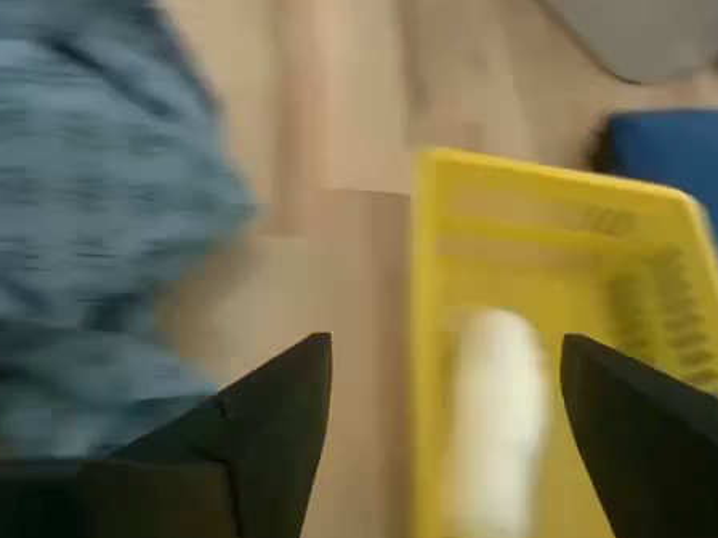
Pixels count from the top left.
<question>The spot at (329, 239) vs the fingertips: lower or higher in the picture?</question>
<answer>higher</answer>
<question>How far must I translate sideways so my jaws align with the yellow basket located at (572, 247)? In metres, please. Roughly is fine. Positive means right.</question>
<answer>0.06</answer>
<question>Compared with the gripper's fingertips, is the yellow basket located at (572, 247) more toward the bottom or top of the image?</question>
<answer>top</answer>
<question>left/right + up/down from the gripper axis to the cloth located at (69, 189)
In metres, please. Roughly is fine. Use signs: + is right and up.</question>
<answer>-0.09, 0.03</answer>
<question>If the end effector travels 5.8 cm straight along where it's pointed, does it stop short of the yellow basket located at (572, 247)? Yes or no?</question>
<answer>yes</answer>
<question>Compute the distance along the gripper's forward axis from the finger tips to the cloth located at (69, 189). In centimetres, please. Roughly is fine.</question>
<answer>2</answer>
